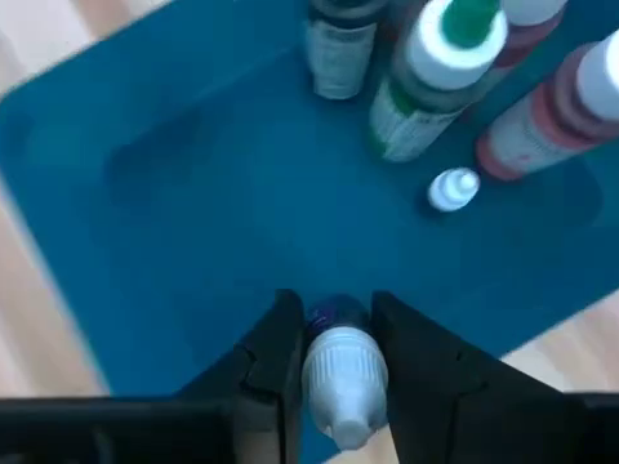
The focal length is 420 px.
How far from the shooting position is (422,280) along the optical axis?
221mm

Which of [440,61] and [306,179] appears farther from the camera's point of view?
[306,179]

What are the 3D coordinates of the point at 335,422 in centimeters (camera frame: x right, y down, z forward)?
(0.5, 3.3, 7.2)

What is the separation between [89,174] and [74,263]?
0.070m

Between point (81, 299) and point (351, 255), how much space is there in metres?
0.129

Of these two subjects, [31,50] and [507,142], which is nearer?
[507,142]

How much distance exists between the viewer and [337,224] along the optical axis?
22.5cm

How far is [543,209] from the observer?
0.223 m

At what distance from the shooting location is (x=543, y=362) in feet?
0.716

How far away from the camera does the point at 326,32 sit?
0.547 feet

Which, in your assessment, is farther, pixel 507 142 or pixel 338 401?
pixel 507 142

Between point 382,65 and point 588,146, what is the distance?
11.2 cm

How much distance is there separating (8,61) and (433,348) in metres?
0.281

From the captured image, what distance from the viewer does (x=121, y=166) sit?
0.227m

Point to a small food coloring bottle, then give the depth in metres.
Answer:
(342, 367), 0.080 metres

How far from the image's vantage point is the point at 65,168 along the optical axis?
0.201 meters

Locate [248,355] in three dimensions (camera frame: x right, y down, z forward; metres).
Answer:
(-0.010, 0.021, 0.070)

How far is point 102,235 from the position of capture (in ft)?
0.684
